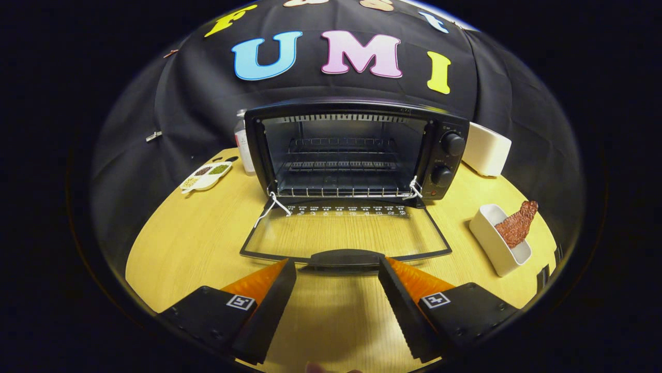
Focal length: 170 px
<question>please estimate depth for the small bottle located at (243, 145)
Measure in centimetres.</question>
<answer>Maybe 35.3 cm.</answer>
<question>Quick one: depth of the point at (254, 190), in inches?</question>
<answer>The point at (254, 190) sits about 14.4 in away.</answer>
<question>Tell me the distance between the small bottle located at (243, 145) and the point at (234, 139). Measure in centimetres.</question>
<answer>Somewhere around 39.9 cm.</answer>
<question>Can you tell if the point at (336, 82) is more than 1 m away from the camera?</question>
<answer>No.</answer>
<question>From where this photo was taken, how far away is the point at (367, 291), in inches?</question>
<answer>The point at (367, 291) sits about 6.6 in away.</answer>
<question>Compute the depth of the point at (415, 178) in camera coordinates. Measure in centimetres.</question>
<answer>About 25.3 cm.</answer>
